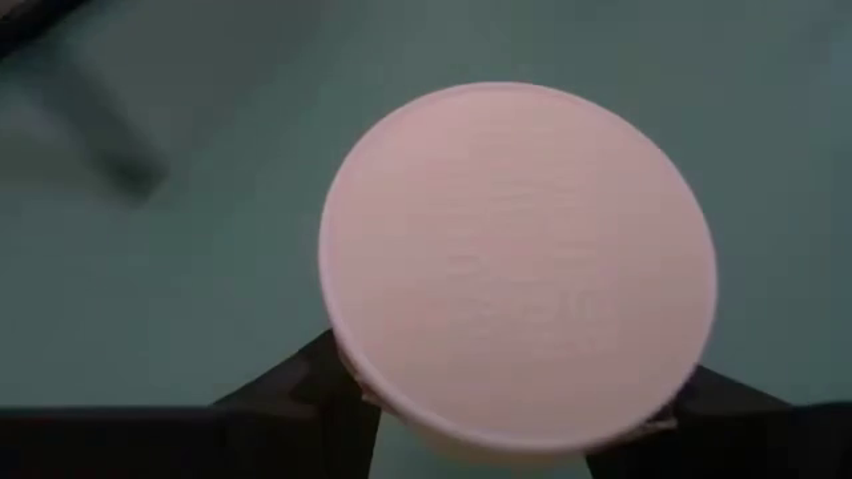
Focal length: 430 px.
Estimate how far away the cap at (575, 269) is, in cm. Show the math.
Actual size ≈ 5.3 cm
Opposite edges: (320, 269), (715, 269)
Size in the image = 715 - 320 = 395 px
Depth = focal length * actual size / size in the image = 430 * 5.3 / 395 = 5.8 cm
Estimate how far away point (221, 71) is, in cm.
27.2
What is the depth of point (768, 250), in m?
0.171
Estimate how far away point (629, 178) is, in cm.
6.3
